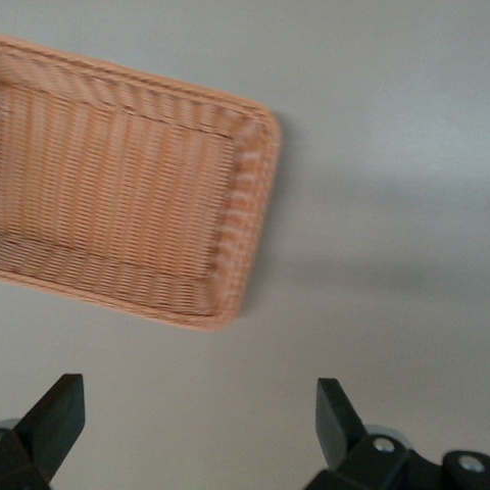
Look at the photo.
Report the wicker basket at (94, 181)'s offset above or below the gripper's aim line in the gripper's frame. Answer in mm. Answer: The up/down offset of the wicker basket at (94, 181) from the tool axis, in the tool frame, is 115 millimetres up.
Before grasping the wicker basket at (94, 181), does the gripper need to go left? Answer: Yes.
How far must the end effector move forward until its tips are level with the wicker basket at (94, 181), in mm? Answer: In the gripper's forward direction, the gap from the tips to the wicker basket at (94, 181) measures 301 millimetres.
